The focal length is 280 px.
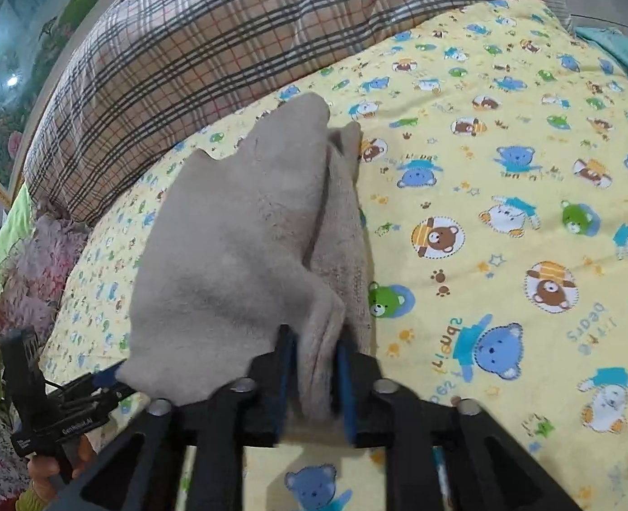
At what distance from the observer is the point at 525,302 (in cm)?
10.6

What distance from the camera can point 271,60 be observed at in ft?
1.229

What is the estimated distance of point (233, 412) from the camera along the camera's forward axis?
0.217 feet

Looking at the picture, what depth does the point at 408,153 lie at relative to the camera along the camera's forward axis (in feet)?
0.682

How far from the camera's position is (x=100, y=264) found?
0.458 metres

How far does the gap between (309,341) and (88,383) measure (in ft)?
0.967

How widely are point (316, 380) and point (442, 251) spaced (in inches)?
3.95

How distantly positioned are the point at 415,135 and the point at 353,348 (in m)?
0.194

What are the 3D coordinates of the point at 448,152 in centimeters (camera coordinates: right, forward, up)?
(10.4, 18.8, 8.1)

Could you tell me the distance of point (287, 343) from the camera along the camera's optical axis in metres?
0.105

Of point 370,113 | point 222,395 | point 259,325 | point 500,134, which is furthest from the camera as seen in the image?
point 370,113

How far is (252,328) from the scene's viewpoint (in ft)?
0.445

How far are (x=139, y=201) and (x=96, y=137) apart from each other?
20.0cm

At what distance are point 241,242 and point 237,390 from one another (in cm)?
8.9

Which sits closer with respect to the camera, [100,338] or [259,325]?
[259,325]

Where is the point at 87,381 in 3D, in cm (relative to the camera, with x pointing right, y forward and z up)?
(-25.7, 21.2, -14.1)

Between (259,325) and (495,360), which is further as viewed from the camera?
(259,325)

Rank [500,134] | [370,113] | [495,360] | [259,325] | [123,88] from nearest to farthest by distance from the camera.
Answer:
[495,360]
[259,325]
[500,134]
[370,113]
[123,88]

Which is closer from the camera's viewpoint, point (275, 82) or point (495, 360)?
point (495, 360)

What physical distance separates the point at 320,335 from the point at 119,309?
1.198 ft

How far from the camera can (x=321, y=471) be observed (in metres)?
0.102

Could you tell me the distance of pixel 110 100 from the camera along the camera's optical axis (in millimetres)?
378

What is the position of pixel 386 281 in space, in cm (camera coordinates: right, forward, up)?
(4.2, 15.6, -1.5)
